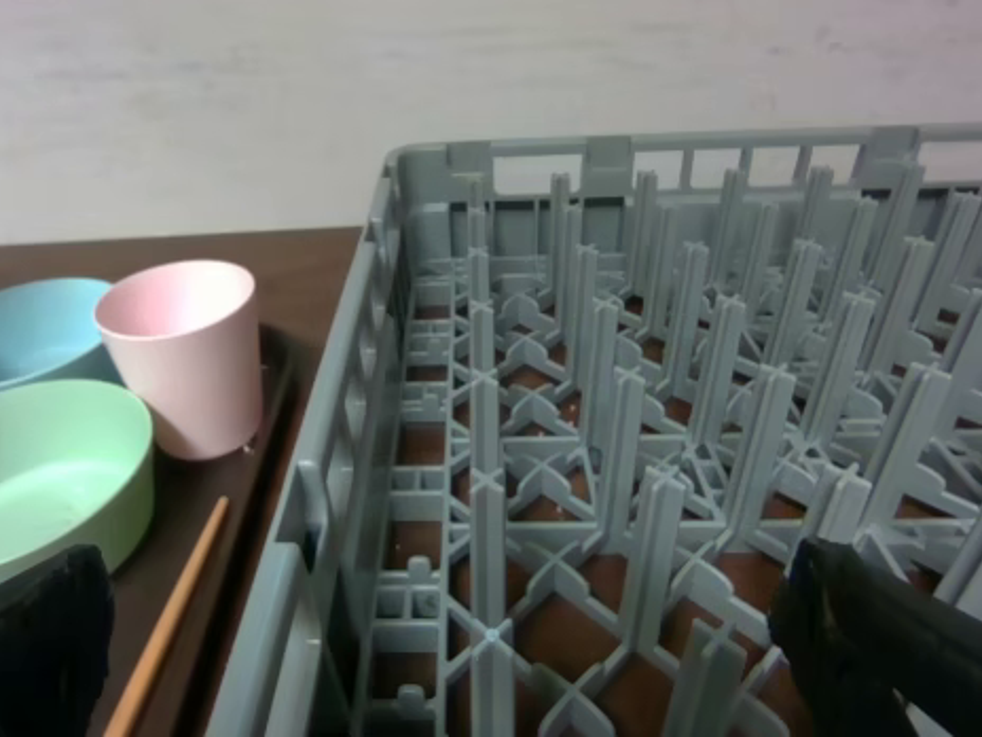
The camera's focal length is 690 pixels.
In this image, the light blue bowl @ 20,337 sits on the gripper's left.
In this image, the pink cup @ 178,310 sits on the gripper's left.
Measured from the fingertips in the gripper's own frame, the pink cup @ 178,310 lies 136 mm to the left, 58 mm down and 265 mm forward.
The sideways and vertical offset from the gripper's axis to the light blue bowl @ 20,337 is 261 mm to the left and 98 mm down.
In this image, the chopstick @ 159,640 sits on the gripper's left.
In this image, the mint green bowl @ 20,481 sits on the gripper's left.
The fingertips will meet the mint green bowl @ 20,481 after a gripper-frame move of 205 mm to the left, 126 mm down and 206 mm forward.
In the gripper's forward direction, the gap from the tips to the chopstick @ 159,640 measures 119 mm.
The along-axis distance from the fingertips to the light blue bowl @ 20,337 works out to 318 mm.
